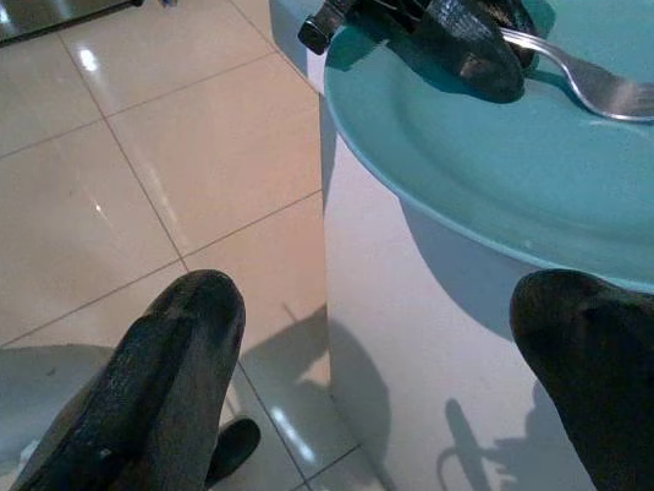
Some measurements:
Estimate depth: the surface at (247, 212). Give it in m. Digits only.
1.077

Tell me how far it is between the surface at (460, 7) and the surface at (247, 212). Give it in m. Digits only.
0.922

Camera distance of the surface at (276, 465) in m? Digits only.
0.852

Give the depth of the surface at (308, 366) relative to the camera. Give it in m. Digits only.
0.918

